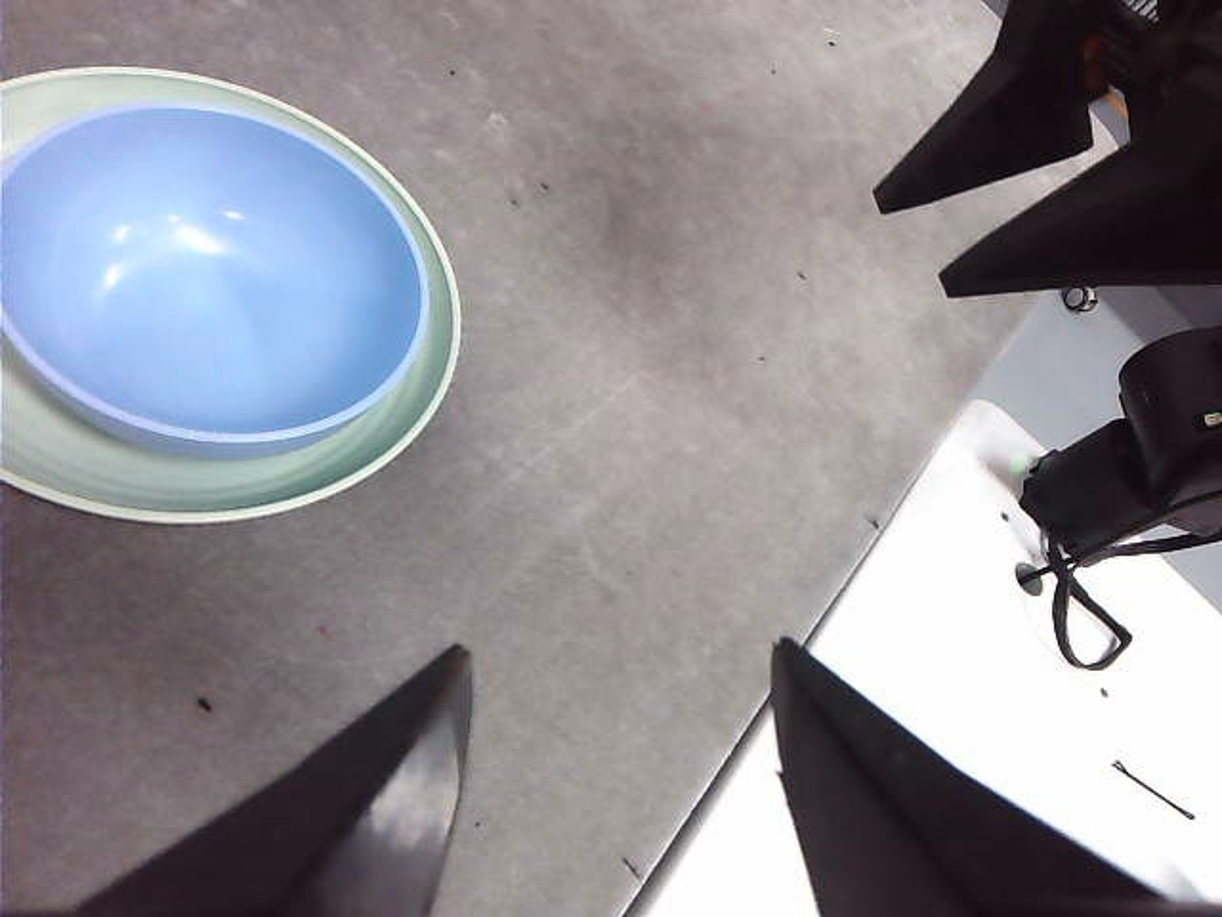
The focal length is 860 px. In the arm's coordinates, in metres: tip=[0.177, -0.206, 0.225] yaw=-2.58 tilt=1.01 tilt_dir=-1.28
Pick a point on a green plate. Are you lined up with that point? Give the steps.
Green plate: pixel (62, 459)
Where the gripper would land if lowered straight down: (386, 883)
Gap right in the image ≈ -0.119 m
Gap up in the image ≈ 0.103 m
Image right, in the arm's axes = (cos(yaw), sin(yaw)) = (cos(-2.58), sin(-2.58)) = (-0.846, -0.533)
Image up, in the arm's axes = (-sin(yaw), cos(yaw)) = (0.533, -0.846)
Move = gap right × image right + gap up × image up = -0.119 × (-0.846, -0.533) + 0.103 × (0.533, -0.846) = (0.156, -0.024) m
Target = tip + move = (0.177, -0.206) + (0.156, -0.024) = (0.333, -0.230) m
Length of the move = √(0.156² + (-0.024)²) = 0.158 m
Lined up (within 0.02 m)? 0.158 ≥ 0.02, so no
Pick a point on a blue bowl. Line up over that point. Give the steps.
Blue bowl: pixel (214, 287)
Where the gripper would land if lowered straight down: (386, 883)
Gap right in the image ≈ -0.101 m
Gap up in the image ≈ 0.207 m
Image right, in the arm's axes = (cos(yaw), sin(yaw)) = (cos(-2.58), sin(-2.58)) = (-0.846, -0.533)
Image up, in the arm's axes = (-sin(yaw), cos(yaw)) = (0.533, -0.846)
Move = gap right × image right + gap up × image up = -0.101 × (-0.846, -0.533) + 0.207 × (0.533, -0.846) = (0.196, -0.121) m
Target = tip + move = (0.177, -0.206) + (0.196, -0.121) = (0.373, -0.327) m
Length of the move = √(0.196² + (-0.121)²) = 0.230 m
Lined up to begin with (within 0.02 m)? 0.230 ≥ 0.02, so no
